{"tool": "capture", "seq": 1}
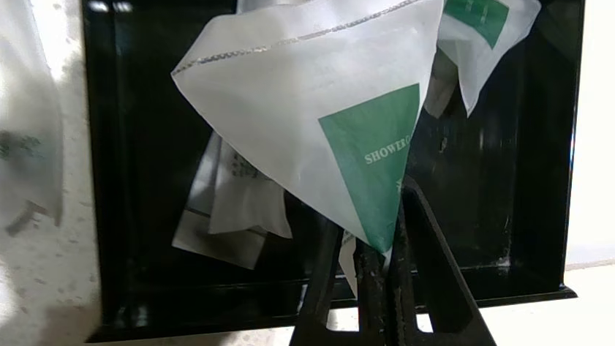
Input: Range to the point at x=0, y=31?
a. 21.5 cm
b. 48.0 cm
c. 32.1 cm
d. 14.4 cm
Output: a.
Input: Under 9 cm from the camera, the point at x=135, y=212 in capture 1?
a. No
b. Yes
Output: a.
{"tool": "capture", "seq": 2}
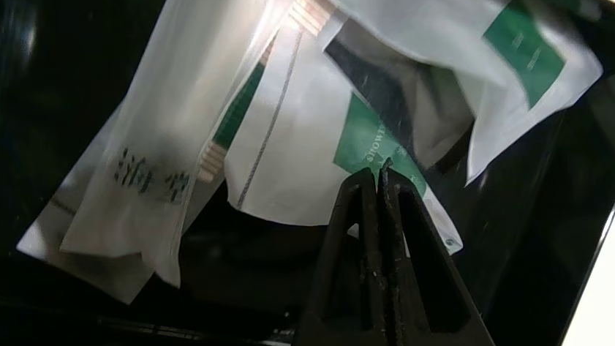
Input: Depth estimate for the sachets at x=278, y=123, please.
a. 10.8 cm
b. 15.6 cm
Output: b.
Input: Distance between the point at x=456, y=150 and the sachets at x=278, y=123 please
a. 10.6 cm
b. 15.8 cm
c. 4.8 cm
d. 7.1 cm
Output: d.
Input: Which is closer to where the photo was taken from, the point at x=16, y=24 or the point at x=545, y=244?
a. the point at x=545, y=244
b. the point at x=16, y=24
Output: b.
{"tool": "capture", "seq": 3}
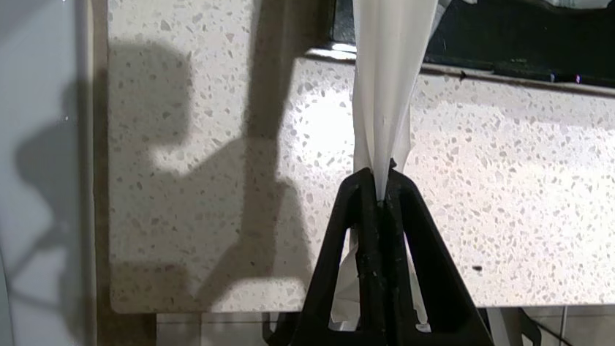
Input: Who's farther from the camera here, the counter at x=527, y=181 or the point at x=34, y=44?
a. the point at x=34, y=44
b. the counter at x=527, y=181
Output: a.
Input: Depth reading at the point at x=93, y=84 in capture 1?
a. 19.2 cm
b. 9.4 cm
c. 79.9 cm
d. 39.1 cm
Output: a.
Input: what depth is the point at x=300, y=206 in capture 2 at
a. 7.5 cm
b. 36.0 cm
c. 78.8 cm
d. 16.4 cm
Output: d.
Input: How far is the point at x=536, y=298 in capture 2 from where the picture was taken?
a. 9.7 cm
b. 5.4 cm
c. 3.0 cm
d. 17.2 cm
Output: d.
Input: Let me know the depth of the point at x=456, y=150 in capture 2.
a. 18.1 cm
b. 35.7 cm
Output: a.
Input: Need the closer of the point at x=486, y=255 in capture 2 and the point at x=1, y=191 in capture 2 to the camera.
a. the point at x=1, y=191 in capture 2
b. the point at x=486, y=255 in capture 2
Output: a.
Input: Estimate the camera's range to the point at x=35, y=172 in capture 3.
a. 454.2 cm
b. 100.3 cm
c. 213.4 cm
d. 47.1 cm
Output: d.
